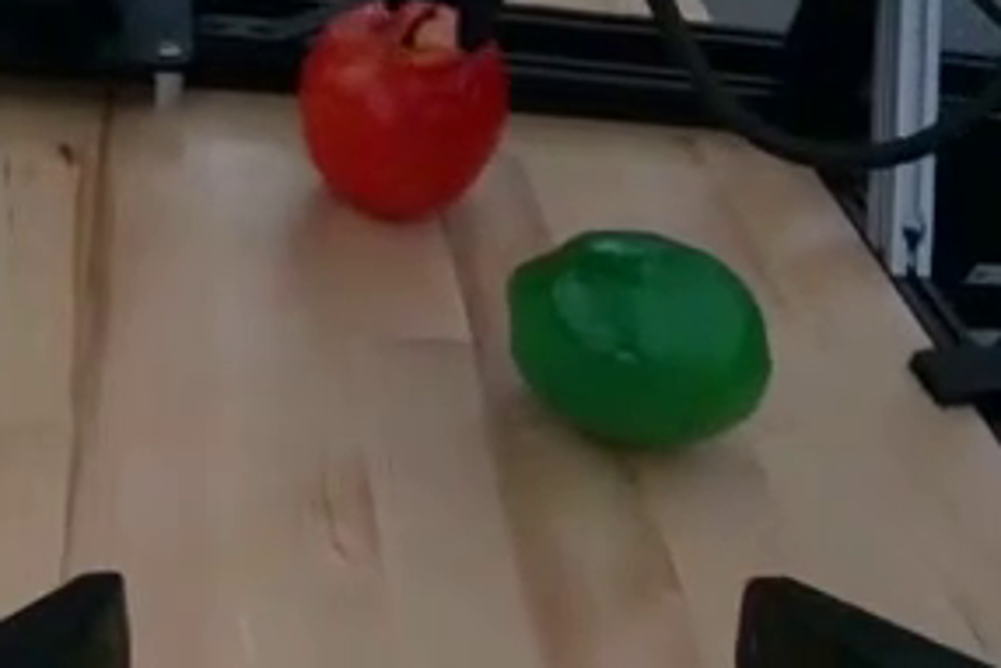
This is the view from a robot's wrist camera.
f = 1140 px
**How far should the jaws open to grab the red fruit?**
7.7 cm

